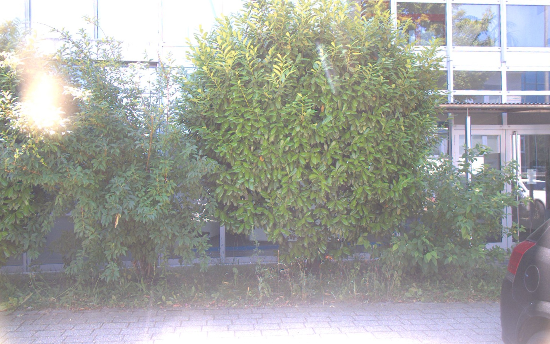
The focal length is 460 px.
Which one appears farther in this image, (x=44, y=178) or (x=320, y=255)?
(x=320, y=255)

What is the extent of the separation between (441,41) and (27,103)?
4624 mm

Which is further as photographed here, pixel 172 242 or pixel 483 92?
pixel 483 92

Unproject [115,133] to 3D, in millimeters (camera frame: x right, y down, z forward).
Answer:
(-1800, -377, 5080)

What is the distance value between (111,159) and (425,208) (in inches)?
170

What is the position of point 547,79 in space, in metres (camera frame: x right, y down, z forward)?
(6.46, -2.05, 11.14)

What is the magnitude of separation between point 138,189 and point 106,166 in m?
0.56

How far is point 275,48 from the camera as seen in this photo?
5135 mm

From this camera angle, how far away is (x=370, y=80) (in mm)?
4994

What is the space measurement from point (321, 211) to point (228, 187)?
111cm

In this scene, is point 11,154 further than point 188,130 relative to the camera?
No

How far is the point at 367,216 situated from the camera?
5.58m

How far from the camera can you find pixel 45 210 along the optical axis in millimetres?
5203

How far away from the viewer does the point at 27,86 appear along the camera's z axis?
514 cm

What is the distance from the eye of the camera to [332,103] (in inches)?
200

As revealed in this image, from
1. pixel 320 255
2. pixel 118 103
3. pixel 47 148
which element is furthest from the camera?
pixel 320 255

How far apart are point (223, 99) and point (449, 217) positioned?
3211 millimetres

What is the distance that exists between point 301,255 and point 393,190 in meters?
1.34

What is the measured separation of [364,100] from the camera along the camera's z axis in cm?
512

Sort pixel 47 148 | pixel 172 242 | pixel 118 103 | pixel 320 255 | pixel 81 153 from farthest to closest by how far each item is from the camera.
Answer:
pixel 320 255, pixel 118 103, pixel 172 242, pixel 81 153, pixel 47 148

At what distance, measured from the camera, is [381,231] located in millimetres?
5783

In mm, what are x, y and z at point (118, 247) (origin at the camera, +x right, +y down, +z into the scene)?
(-1681, 783, 4835)

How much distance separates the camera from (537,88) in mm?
11709
